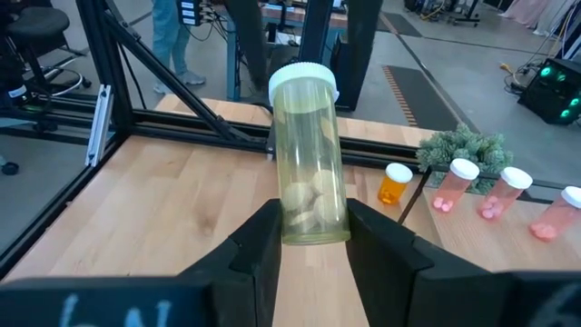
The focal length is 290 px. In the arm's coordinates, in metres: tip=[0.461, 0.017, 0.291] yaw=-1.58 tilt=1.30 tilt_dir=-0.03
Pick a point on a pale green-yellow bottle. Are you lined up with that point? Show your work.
Pale green-yellow bottle: at (310, 163)
Going straight down, the gripper lands at: (318, 211)
Offset right in the picture ≈ -0.006 m
Offset up in the picture ≈ 0.003 m
Picture right, in the arm's axes = (cos(yaw), sin(yaw)) = (cos(-1.58), sin(-1.58)) = (-0.009, -1.000)
Picture up, in the arm's axes = (-sin(yaw), cos(yaw)) = (1.000, -0.009)
Move = offset right × picture right + offset up × picture up = -0.006 × (-0.009, -1.000) + 0.003 × (1.000, -0.009) = (0.003, 0.006) m
Target = tip + move = (0.461, 0.017) + (0.003, 0.006) = (0.464, 0.023) m
Length of the move = √(0.003² + 0.006²) = 0.007 m
Lined up (within 0.02 m)? 0.007 < 0.02, so yes
